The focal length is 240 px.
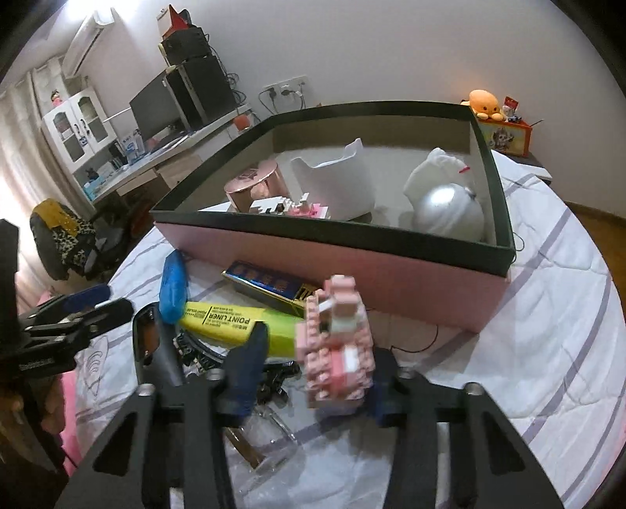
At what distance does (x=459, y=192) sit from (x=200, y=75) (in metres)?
1.266

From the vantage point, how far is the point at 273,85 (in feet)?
3.240

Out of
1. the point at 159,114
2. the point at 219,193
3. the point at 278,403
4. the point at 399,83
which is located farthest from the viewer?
the point at 159,114

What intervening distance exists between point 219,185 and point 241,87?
121.8 centimetres

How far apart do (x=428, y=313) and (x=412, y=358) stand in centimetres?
2.4

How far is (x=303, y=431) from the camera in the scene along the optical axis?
96 mm

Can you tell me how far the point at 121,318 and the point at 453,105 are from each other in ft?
1.188

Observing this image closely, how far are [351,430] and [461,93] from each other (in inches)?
51.54

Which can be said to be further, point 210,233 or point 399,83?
point 399,83

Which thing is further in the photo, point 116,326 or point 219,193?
point 219,193

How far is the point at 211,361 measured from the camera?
12.5 cm

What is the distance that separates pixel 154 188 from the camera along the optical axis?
1894 mm

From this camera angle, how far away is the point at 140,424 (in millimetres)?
47

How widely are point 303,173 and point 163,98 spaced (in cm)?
152.5

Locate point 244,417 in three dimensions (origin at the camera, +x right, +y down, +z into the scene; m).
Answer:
(-0.021, 0.048, 0.066)

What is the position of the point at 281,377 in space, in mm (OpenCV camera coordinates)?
(-13, 55, 113)

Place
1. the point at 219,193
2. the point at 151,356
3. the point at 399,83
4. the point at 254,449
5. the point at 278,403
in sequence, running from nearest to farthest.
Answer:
the point at 254,449
the point at 278,403
the point at 151,356
the point at 219,193
the point at 399,83

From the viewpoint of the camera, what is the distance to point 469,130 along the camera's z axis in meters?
0.190

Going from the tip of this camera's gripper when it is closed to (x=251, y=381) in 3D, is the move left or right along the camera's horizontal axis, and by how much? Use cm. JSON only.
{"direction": "left", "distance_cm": 2.2}

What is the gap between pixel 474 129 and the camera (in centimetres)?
16.1

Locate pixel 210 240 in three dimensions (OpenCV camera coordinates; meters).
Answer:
(-0.072, -0.020, 0.167)

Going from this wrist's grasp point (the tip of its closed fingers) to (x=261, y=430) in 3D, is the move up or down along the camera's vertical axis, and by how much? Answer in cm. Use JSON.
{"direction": "down", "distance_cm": 4.3}

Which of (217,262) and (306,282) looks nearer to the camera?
(306,282)

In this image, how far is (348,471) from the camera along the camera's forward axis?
7.7 centimetres

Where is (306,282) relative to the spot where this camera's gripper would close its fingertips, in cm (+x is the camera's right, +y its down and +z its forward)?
(-0.2, -2.9, 0.9)

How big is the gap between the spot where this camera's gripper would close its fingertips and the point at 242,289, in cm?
6.1

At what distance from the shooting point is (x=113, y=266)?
4.431 feet
